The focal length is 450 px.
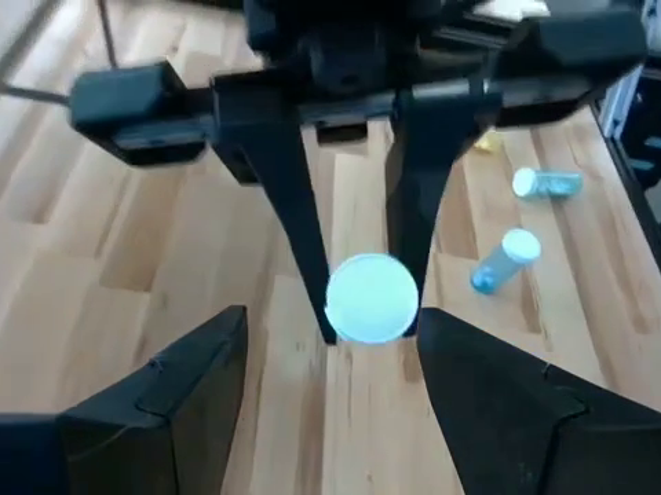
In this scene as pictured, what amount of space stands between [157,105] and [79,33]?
1.354ft

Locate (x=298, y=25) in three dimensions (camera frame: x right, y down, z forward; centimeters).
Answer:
(-1.0, -6.8, 13.7)

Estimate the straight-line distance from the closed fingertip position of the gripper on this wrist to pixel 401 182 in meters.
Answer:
0.07

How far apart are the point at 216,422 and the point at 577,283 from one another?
40.7 cm

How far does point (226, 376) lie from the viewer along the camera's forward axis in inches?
3.19

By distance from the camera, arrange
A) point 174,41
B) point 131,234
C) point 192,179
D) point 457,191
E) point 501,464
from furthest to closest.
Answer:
point 174,41, point 457,191, point 192,179, point 131,234, point 501,464

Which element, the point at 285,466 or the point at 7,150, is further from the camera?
the point at 7,150

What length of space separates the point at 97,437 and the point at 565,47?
0.17 m

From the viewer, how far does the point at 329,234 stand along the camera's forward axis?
0.38 meters

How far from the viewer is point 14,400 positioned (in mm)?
258

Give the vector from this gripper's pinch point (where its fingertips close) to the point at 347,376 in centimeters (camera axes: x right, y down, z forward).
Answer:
(0.9, 7.1, 20.5)

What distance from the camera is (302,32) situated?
0.14m

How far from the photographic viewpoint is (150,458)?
4.9cm

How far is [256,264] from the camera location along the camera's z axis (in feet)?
1.14

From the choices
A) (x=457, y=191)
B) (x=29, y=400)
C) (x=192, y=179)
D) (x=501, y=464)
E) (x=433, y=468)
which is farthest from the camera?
(x=457, y=191)

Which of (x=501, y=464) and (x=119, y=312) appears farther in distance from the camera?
(x=119, y=312)

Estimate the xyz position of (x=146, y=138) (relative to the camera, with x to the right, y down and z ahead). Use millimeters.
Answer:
(-66, -39, 156)

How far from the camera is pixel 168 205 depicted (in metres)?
0.36

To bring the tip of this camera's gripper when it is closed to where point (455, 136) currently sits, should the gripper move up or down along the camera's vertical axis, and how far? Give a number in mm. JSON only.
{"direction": "up", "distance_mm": 56}

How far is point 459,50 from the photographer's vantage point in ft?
1.80

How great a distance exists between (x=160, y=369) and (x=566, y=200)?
48.0cm

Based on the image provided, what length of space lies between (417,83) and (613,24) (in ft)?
0.21

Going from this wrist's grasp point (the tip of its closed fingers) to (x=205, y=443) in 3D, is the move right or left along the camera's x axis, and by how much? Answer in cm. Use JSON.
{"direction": "left", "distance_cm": 2.3}

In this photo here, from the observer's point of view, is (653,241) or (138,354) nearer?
(138,354)

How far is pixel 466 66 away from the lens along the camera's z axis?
0.505 feet

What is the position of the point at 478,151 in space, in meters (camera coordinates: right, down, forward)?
(0.154, -0.100, 0.476)

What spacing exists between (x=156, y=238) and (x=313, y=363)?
0.507 ft
